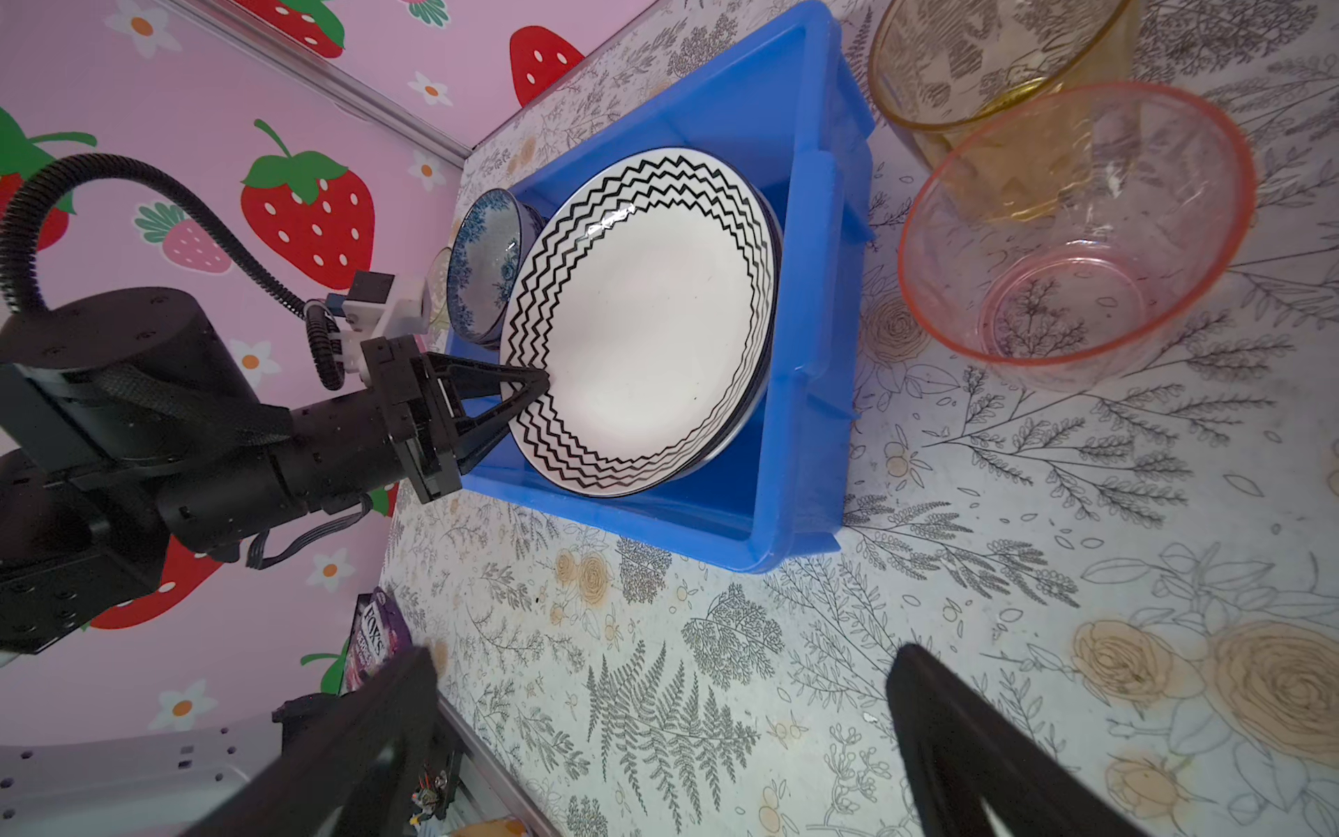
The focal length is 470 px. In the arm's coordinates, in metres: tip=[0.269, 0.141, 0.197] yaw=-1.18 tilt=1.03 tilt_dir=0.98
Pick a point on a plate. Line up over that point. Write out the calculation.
Plate: at (644, 294)
Where the gripper would land: (920, 617)
Offset right in the image ≈ -0.128 m
Offset up in the image ≈ 0.192 m
Image right, in the arm's axes = (cos(yaw), sin(yaw)) = (cos(-1.18), sin(-1.18)) = (0.381, -0.925)
Image up, in the arm's axes = (-sin(yaw), cos(yaw)) = (0.925, 0.381)
Move = offset right × image right + offset up × image up = -0.128 × (0.381, -0.925) + 0.192 × (0.925, 0.381) = (0.129, 0.192) m
New position = tip + move = (0.269, 0.141) + (0.129, 0.192) = (0.398, 0.333) m
Distance to move = √(0.129² + 0.192²) = 0.231 m
Lined up to begin with (within 0.02 m)? 0.231 ≥ 0.02, so no
